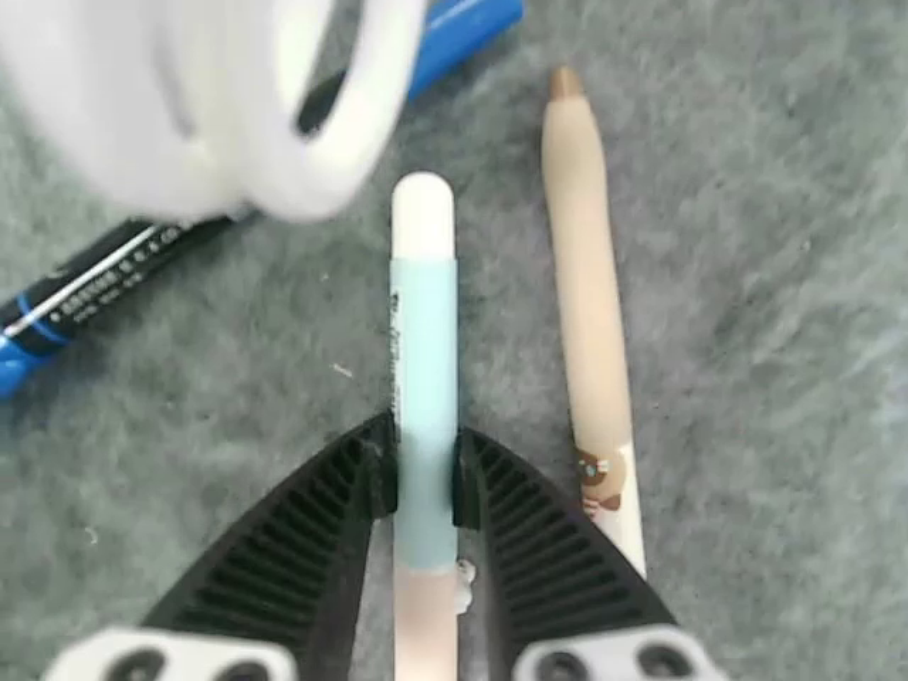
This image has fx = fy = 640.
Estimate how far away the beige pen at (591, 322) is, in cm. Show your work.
Physical size ≈ 1.1 cm
Opposite edges: (561, 326), (620, 320)
Size in pixels = √((620 − 561)² + (326 − 320)²) = 59 px
Distance = focal length × physical size / size in pixels = 640 × 1.1 / 59 = 11.9 cm
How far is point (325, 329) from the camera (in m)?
0.120
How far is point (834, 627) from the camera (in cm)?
13.5
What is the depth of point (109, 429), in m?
0.120
